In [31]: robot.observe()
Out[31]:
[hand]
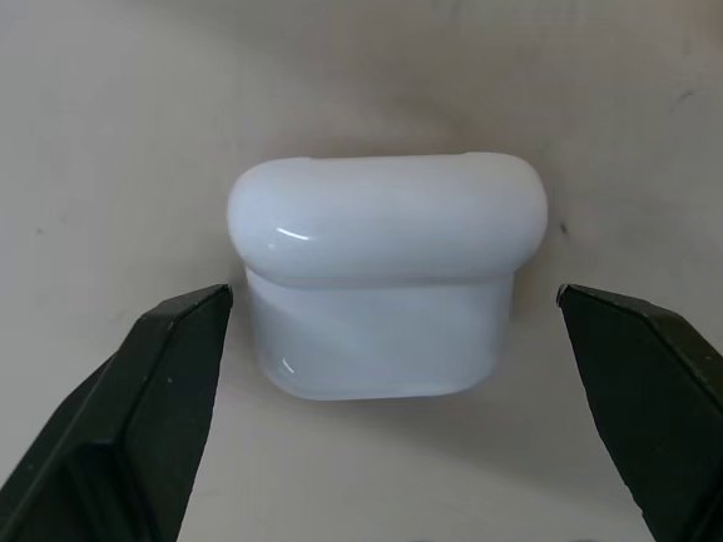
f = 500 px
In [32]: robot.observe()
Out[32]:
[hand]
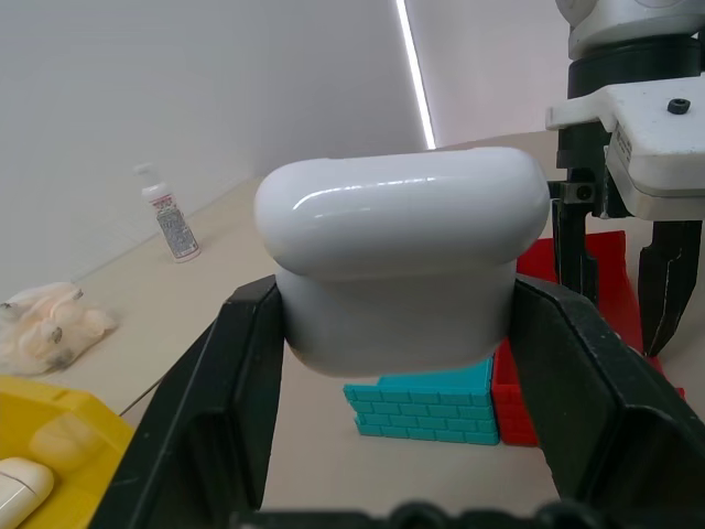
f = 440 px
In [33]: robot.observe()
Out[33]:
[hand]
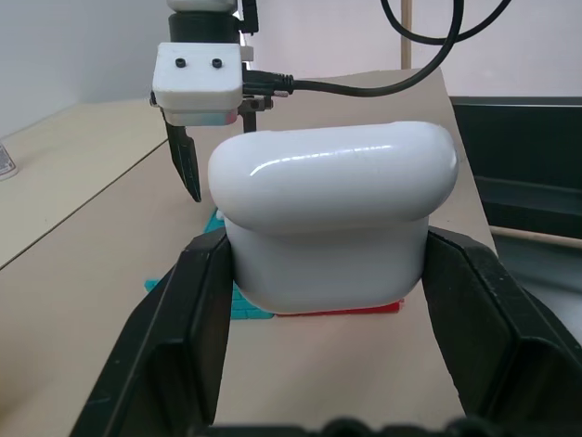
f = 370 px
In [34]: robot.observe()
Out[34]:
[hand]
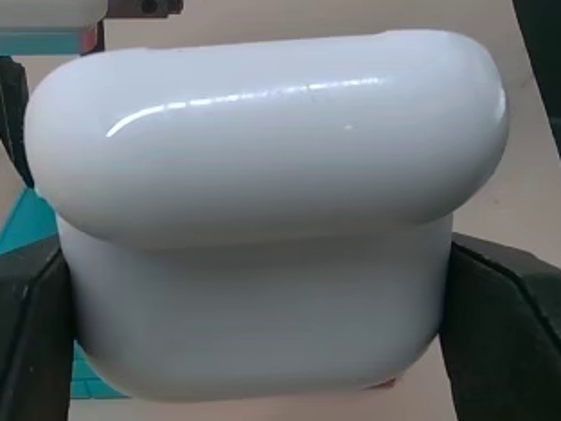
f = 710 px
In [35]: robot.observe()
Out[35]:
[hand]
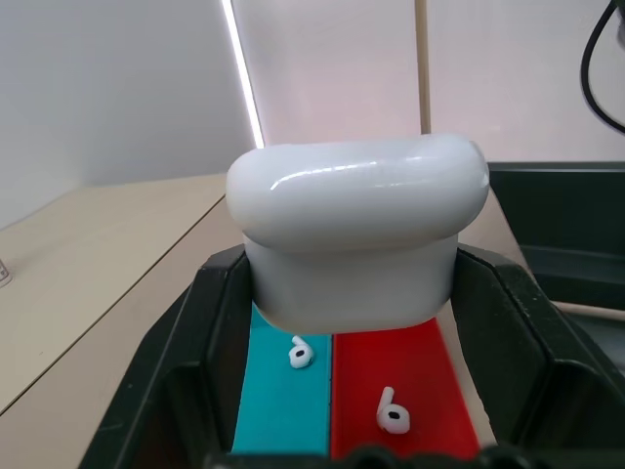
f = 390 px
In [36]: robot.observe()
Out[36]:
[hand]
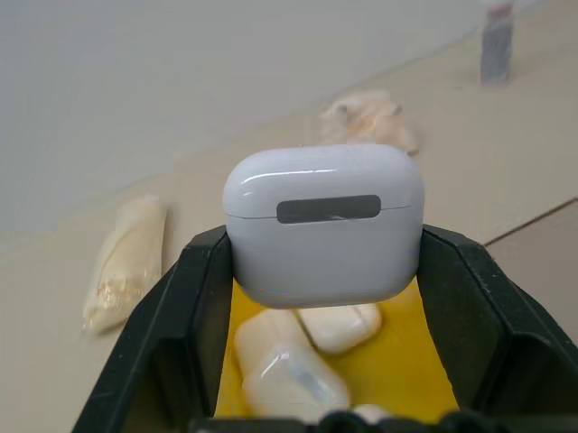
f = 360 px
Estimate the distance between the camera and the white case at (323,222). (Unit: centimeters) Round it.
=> The white case at (323,222) sits about 8 cm away.
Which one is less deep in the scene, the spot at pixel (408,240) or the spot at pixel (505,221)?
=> Looks like the spot at pixel (408,240).
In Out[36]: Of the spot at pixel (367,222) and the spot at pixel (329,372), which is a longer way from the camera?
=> The spot at pixel (329,372) is deeper.
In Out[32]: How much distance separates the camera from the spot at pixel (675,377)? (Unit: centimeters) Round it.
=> Looks like 19 cm.
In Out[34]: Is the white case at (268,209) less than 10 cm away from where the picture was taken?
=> Yes
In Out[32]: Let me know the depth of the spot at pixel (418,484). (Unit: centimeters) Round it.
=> About 19 cm from the camera.
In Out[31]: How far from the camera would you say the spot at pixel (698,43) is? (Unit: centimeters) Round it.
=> Approximately 9 cm.
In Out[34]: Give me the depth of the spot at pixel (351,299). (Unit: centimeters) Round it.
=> I'd estimate 9 cm.
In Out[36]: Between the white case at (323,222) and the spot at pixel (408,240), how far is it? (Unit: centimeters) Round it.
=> Around 2 cm.
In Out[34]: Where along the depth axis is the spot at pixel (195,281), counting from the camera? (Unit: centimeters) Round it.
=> Close to 8 cm.
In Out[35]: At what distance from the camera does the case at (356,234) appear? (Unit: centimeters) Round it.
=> Depth: 8 cm.
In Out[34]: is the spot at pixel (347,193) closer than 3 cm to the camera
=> No
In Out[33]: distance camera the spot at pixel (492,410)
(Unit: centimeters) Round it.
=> Close to 7 cm.
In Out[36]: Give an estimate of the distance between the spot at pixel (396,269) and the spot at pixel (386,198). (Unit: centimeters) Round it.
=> Best guess: 2 cm.
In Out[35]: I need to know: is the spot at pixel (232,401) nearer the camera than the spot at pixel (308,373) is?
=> Yes
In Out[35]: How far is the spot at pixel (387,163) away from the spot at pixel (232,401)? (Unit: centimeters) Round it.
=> Somewhere around 5 cm.
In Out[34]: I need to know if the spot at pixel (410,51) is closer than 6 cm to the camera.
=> No
